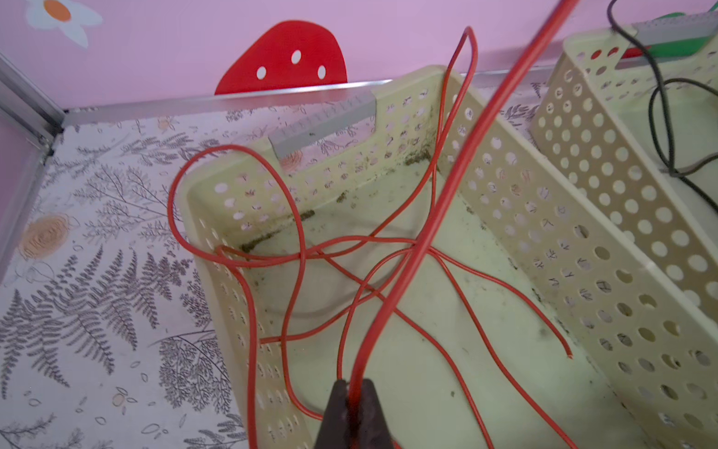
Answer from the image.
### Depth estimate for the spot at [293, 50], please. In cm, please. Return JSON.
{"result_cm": 32.8}

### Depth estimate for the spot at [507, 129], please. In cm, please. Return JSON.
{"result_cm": 20.2}

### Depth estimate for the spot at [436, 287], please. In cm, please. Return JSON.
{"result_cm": 24.2}

